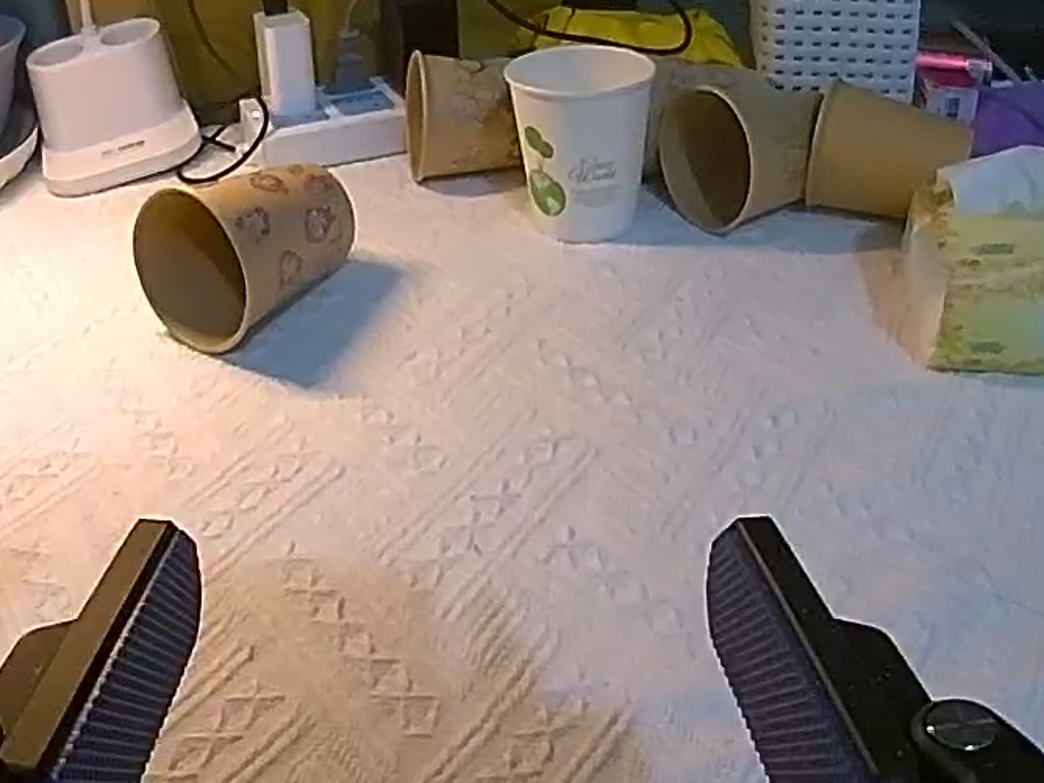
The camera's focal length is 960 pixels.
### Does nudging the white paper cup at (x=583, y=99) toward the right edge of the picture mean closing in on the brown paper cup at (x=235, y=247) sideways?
no

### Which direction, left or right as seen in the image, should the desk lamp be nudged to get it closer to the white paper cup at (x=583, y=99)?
right

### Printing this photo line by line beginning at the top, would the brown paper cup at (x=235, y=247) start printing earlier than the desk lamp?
no

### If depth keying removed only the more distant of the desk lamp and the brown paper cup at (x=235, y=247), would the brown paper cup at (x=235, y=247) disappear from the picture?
no

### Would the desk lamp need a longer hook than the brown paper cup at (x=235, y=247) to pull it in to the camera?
yes

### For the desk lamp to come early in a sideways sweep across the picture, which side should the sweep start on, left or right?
left

